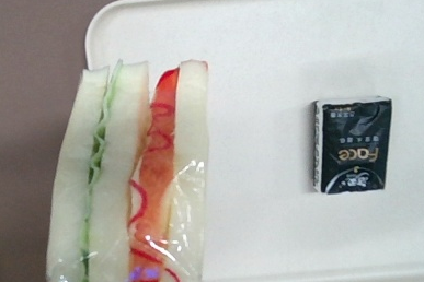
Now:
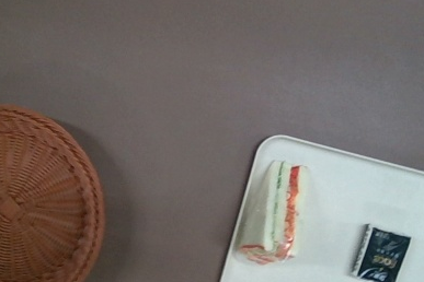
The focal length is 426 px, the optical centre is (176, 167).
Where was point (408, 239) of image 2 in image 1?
[387, 105]
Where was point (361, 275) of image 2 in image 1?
[327, 189]
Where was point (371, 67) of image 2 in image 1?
out of view
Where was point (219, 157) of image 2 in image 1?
[36, 79]
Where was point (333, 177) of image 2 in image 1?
[233, 43]
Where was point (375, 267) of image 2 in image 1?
[345, 169]
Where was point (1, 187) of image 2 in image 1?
out of view
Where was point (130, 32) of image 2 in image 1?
out of view
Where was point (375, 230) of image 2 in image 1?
[328, 108]
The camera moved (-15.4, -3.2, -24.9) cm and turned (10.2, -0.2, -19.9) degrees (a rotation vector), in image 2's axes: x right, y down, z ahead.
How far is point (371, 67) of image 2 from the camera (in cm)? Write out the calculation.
Same point in image 1: out of view, so can't triangulate
Depth by eye ≈ 58.1 cm
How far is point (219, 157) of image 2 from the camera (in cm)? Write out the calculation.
Same point in image 1: (36, 79)
Lens distortion: small
With the camera's turn undone = (36, 79) rotated by (-10.2, 0.2, 19.9) degrees = (66, 114)
Disparity in x = 66 - 219 = -153 px
Pixels from centre = 66 - 176 = -110 px
Depth = (focal length * move right - pixels from centre * move ahead) / disparity = (426 * (-15.4) - (-110) * (-24.9)) / (-153) = (-6560.4 - 2739) / (-153) = -9299.4 / (-153) = 60.8 cm
